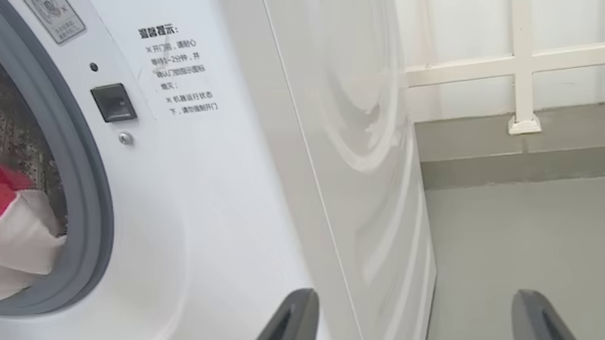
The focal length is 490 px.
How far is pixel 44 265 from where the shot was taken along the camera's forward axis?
0.40 meters

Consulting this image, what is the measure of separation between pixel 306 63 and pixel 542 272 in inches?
21.74

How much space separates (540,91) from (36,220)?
981mm

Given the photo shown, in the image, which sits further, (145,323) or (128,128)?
(145,323)

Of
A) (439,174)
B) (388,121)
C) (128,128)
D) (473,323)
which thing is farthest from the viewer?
(439,174)

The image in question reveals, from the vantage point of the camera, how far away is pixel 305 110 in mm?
324

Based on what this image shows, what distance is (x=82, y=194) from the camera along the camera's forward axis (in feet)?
1.15

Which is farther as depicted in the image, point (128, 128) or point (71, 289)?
point (71, 289)

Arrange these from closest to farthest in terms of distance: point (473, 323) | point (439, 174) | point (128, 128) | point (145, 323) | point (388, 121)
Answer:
point (128, 128) < point (145, 323) < point (388, 121) < point (473, 323) < point (439, 174)

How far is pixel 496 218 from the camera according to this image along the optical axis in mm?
836

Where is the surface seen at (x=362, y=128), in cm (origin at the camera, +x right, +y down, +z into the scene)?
(5.0, -3.6, 43.0)

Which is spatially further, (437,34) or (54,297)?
(437,34)

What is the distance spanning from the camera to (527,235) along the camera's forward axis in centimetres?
77.2

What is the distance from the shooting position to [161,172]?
0.32 m

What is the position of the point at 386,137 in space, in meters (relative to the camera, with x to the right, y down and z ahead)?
(0.084, -0.034, 0.504)

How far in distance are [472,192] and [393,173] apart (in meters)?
0.49

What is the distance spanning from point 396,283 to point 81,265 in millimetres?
281

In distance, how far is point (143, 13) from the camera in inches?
10.27

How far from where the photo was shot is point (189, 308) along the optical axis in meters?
0.35

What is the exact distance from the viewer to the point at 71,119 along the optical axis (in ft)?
1.07

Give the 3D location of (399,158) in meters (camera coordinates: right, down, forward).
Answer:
(0.107, -0.014, 0.549)

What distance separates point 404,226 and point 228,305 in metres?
0.26

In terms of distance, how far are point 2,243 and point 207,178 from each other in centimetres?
17.4
